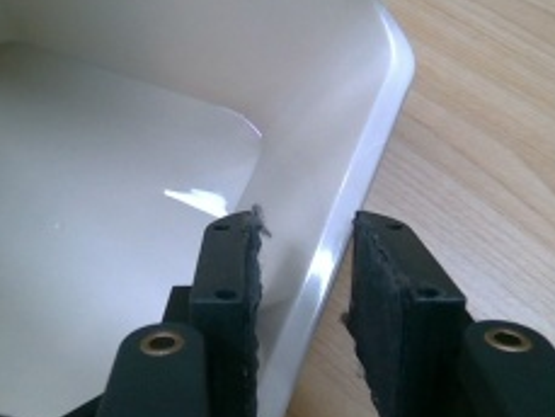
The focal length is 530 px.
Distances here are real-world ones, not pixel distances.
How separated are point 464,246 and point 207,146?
0.293ft

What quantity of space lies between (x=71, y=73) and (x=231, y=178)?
0.250 ft

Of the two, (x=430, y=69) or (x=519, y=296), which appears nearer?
(x=519, y=296)

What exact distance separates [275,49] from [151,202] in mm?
62

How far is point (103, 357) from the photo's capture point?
5.65 inches

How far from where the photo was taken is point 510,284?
157 millimetres

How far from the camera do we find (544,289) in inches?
6.14

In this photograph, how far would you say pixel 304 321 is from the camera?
3.56 inches

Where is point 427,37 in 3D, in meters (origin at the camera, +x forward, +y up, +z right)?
(0.205, 0.066, 0.057)

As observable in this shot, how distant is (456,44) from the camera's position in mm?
202

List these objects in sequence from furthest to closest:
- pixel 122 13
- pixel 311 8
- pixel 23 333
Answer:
pixel 122 13 > pixel 23 333 > pixel 311 8

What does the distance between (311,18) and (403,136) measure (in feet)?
0.221

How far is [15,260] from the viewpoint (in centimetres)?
16.2

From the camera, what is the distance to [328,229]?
95 mm

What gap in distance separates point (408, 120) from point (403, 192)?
0.097ft

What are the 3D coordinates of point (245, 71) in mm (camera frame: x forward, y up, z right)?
(168, 44, -10)

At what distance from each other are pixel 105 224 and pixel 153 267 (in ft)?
0.075

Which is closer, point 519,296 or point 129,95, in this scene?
point 519,296

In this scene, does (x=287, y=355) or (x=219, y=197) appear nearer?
(x=287, y=355)

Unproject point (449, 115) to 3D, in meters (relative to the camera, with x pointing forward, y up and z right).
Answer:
(0.187, 0.033, 0.060)

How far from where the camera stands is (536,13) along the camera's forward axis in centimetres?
20.9

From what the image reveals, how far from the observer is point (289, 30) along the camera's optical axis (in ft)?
0.464

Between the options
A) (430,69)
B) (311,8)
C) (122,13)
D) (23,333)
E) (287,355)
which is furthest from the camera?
(430,69)
